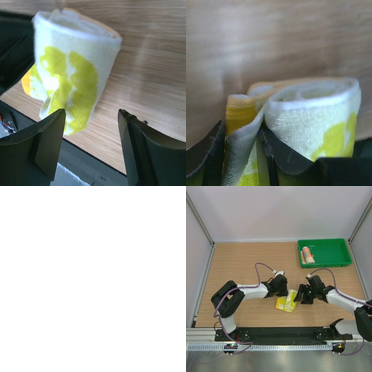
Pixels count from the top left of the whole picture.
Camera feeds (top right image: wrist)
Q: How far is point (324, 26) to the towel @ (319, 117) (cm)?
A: 7.8 cm
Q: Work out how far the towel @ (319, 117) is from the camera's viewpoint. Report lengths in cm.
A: 12.7 cm
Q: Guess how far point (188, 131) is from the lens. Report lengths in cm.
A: 13.6 cm
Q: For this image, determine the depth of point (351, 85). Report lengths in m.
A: 0.147 m
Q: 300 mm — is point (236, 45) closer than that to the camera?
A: yes
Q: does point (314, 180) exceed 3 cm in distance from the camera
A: yes
